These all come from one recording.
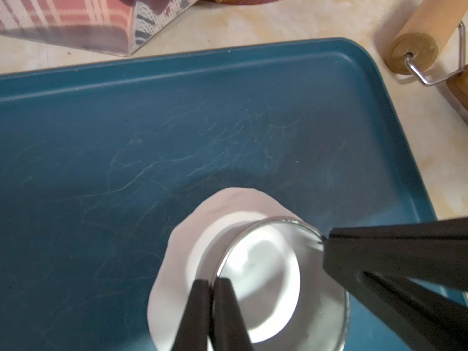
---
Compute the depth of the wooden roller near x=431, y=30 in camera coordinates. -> 21.3 cm
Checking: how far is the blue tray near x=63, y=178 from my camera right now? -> 11.9 cm
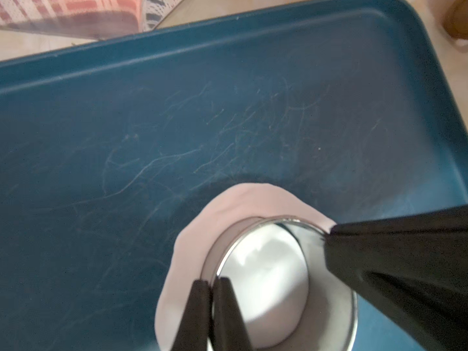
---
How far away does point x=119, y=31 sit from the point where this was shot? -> 11.6 cm
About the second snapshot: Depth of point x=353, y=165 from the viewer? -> 14.5 cm
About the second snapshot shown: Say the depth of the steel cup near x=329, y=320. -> 11.5 cm
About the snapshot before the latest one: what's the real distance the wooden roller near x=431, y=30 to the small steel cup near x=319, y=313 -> 24.7 cm
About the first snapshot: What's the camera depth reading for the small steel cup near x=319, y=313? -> 12.5 cm
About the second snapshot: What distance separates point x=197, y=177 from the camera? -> 11.6 cm
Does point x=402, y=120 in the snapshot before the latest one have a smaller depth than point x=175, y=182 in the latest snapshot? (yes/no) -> no
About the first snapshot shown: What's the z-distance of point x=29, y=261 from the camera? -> 10.8 cm
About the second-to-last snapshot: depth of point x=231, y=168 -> 15.9 cm
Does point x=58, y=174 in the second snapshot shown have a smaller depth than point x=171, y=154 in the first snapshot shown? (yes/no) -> yes
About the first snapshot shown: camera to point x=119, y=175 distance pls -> 13.1 cm
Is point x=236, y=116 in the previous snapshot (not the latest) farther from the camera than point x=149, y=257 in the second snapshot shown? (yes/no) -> yes
